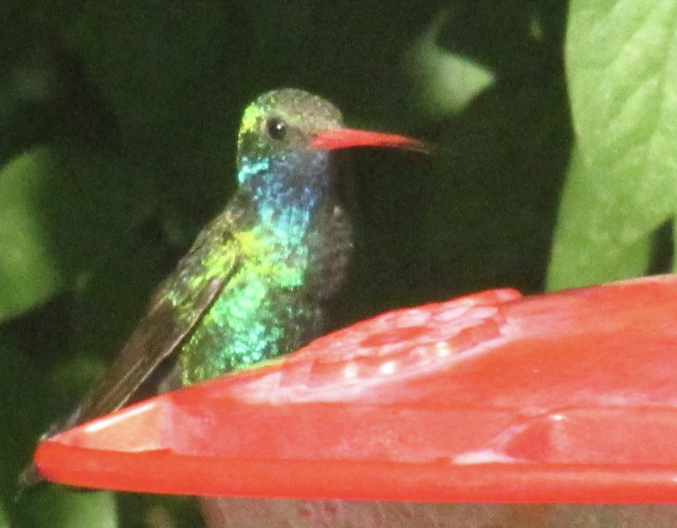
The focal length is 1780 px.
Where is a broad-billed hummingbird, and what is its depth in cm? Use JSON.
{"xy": [253, 254], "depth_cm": 30.3}
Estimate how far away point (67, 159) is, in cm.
30.4
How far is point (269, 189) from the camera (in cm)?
31.1
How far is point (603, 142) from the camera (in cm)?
25.0
